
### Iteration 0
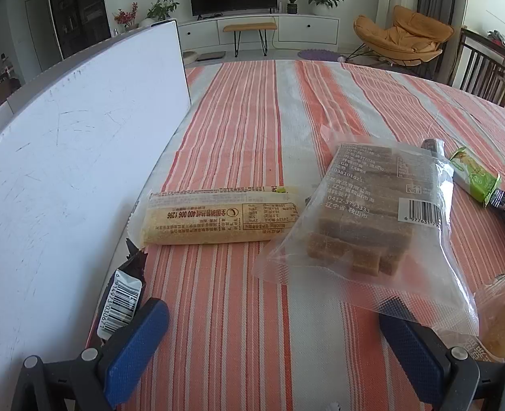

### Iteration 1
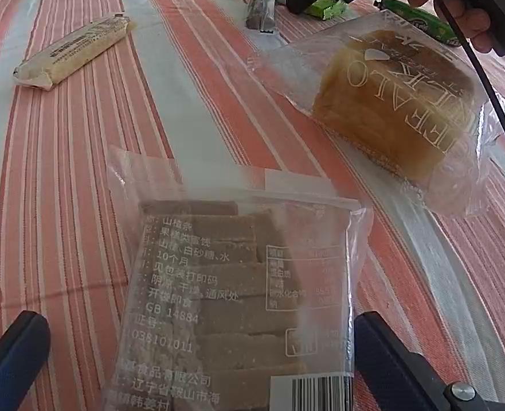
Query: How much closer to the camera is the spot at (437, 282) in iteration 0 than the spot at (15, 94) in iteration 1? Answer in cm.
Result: 9.5
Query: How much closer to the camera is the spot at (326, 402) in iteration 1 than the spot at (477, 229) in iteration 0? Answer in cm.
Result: 4.3
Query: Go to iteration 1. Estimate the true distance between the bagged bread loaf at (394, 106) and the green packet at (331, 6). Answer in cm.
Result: 18.8
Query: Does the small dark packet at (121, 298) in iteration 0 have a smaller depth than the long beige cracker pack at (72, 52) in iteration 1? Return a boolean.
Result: true
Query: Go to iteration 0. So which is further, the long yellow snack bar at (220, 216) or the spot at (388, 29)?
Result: spot at (388, 29)
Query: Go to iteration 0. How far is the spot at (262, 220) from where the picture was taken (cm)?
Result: 12.7
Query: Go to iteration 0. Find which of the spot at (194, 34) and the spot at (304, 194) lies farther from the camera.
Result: spot at (194, 34)
